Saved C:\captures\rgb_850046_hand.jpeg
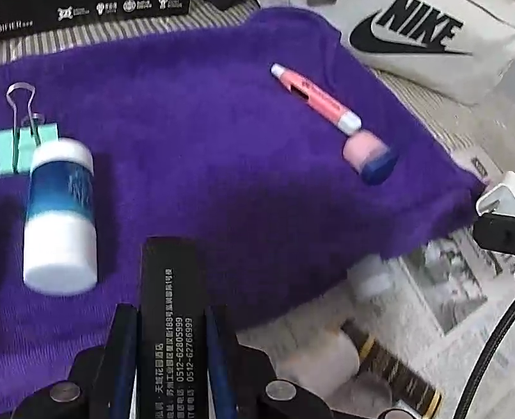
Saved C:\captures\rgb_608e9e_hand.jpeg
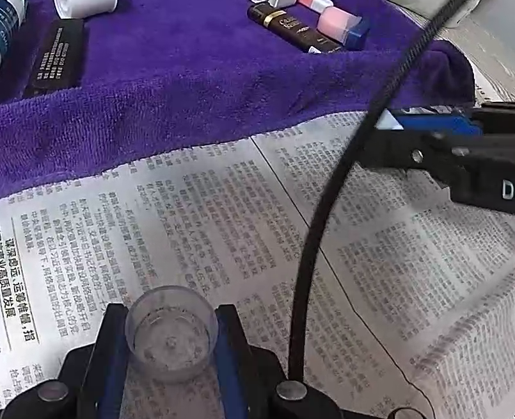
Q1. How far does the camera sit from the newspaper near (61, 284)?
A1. Somewhere near 120 mm.

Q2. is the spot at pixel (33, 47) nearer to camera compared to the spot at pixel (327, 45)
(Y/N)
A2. Y

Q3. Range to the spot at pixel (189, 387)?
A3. Maybe 112 mm.

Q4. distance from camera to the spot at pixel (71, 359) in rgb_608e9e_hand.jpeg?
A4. I'd say 84 mm.

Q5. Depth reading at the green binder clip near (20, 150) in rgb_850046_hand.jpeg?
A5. I'd estimate 203 mm.

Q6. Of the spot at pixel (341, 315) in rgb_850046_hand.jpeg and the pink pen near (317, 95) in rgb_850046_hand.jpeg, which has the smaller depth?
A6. The closer one is the spot at pixel (341, 315) in rgb_850046_hand.jpeg.

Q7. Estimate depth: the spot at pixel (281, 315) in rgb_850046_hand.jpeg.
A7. Somewhere near 207 mm.

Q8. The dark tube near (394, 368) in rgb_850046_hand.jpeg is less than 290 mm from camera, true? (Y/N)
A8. Y

